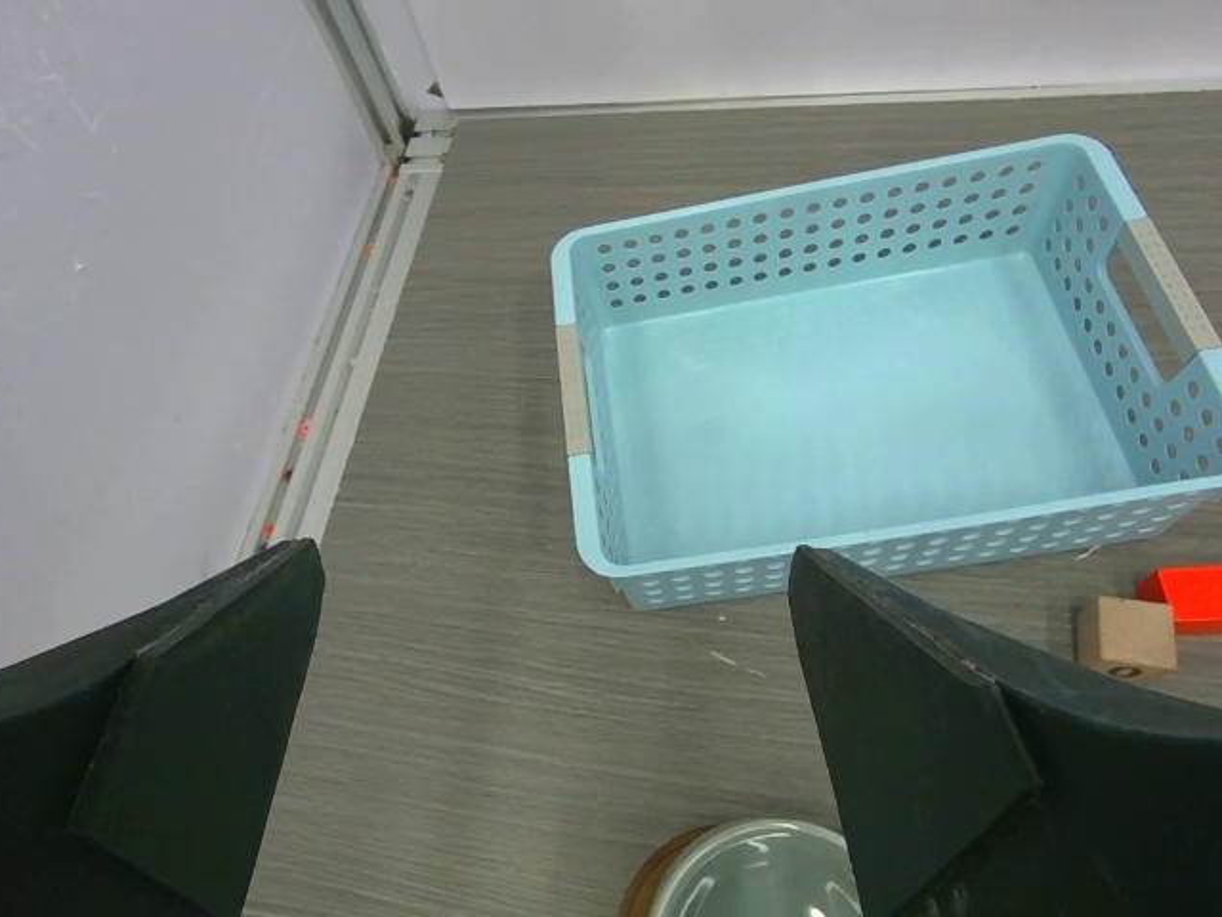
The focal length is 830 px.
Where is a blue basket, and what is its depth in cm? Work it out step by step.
Position in the image: (904, 554)
Edge pixels: (565, 434), (1208, 317)
Size in the image = √((1208 - 565)² + (434 - 317)²) = 654 px
Actual size ≈ 29.8 cm
Distance = focal length × actual size / size in the image = 830 × 29.8 / 654 = 37.8 cm
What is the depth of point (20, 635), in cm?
40.3
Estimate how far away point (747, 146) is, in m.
0.592
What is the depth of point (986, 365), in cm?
46.8
